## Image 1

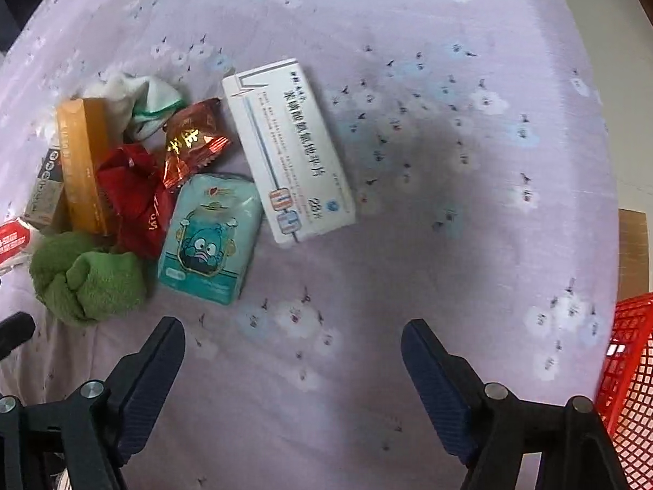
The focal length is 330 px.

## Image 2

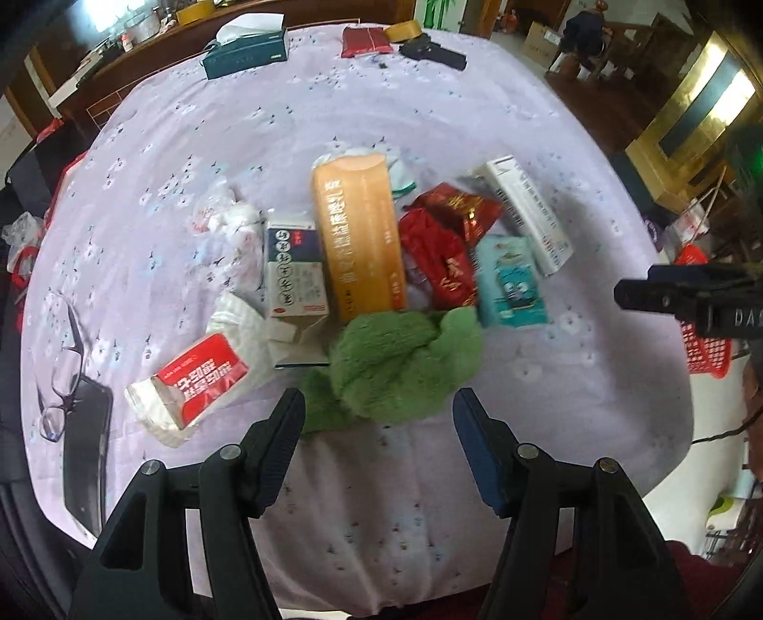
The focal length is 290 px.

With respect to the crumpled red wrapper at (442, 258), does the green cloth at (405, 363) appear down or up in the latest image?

down

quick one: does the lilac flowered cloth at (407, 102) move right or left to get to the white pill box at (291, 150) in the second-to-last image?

left

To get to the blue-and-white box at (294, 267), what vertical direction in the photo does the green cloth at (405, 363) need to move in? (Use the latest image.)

up

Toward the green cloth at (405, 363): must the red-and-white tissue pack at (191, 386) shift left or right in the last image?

right

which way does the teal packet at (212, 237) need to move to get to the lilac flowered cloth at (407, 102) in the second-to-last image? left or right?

right

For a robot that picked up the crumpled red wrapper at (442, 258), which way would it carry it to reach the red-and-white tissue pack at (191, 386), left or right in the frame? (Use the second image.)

left

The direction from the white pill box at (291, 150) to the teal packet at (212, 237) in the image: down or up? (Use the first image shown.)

down

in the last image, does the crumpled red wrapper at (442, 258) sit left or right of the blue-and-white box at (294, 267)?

right

